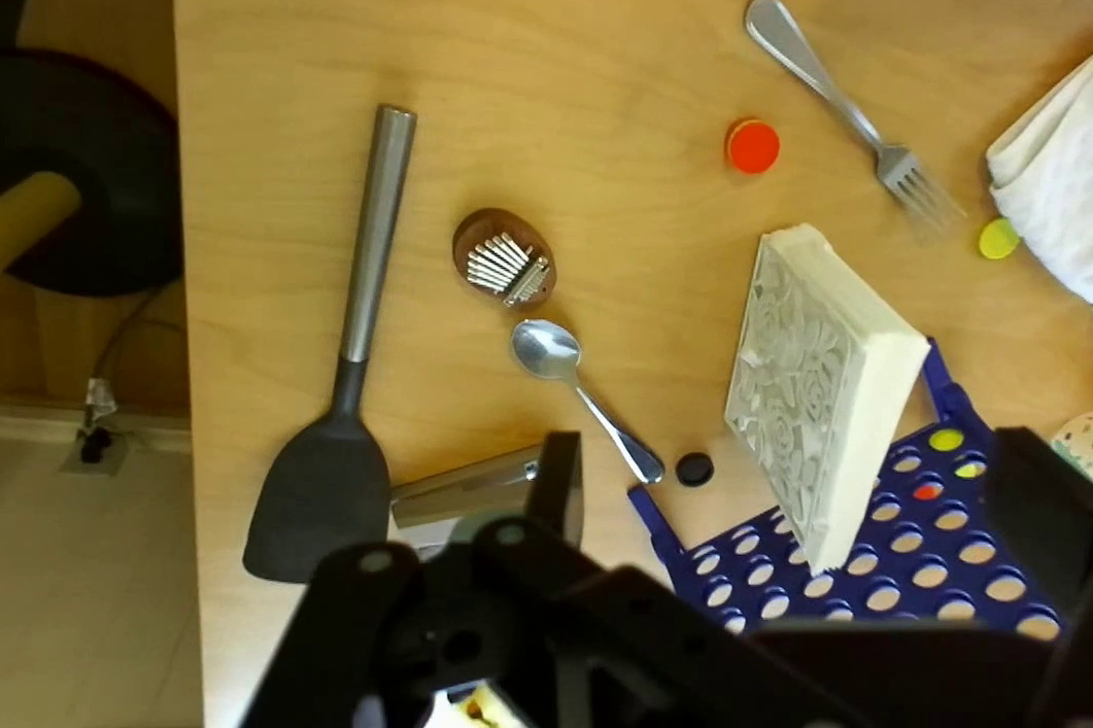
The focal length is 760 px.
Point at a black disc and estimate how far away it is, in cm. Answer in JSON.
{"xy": [76, 124], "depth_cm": 104.9}
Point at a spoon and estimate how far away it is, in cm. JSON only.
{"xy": [547, 350], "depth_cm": 51.8}
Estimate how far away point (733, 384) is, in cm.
58.1
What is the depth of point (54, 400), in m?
1.281
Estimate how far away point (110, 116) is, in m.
1.054
